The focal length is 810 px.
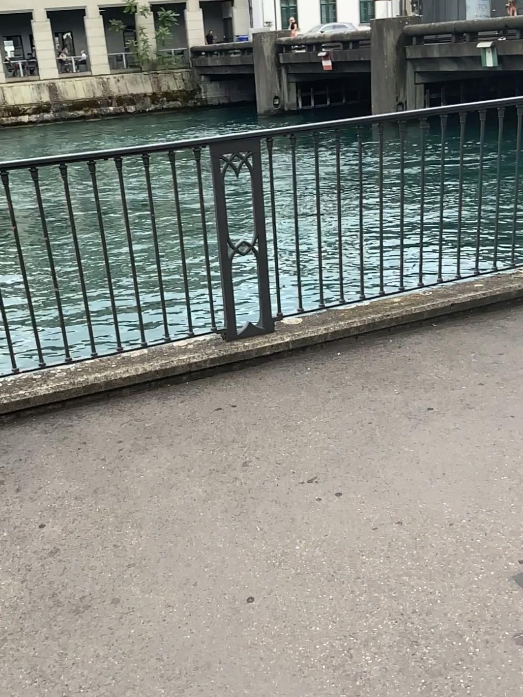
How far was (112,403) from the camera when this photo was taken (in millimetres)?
3821

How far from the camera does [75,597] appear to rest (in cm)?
245

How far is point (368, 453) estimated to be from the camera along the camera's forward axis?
3.19 m

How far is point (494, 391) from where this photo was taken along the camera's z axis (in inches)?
143

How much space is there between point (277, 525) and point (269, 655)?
2.09 ft

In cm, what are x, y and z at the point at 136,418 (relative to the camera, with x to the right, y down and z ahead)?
(-56, 32, 365)

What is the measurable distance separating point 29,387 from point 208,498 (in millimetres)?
1306

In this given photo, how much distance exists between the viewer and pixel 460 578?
2.40 meters

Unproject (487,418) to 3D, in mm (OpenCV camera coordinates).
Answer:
(939, 292, 3393)

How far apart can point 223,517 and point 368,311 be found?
82.0 inches

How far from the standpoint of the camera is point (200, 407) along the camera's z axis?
3710mm

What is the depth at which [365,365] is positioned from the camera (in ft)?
13.3

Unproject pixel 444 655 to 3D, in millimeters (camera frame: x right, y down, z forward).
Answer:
(475, 795, 2099)

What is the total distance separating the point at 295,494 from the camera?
2932mm

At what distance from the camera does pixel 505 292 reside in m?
4.84

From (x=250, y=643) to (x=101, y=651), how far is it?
41cm

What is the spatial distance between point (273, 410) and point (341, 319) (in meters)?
1.10
